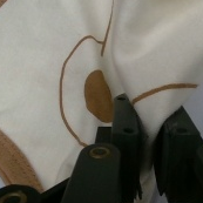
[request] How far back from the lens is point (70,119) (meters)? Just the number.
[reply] 0.113
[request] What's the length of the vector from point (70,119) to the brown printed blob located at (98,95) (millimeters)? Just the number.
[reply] 16
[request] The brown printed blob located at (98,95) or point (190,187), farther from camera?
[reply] brown printed blob located at (98,95)
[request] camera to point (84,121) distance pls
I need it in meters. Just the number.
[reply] 0.112
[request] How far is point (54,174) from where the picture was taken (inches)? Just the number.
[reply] 4.3
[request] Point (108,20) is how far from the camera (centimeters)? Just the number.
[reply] 12.8
